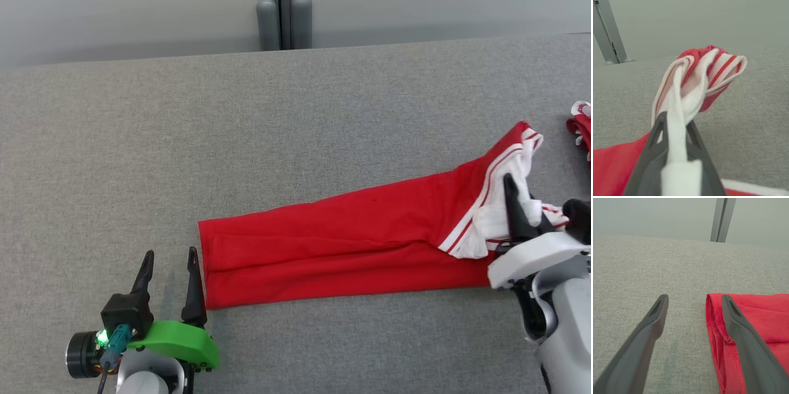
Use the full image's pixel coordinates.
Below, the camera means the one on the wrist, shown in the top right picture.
Taking depth into account, the spot at (681, 145) and the spot at (642, 9) are 22 inches apart.
Of the pair the white cloth located at (688, 89) and the spot at (723, 17), the one farther out is the spot at (723, 17).
The distance from the camera to the spot at (657, 148) is 3 inches.
In this image, the depth of the spot at (719, 112) is roughly 9 inches.
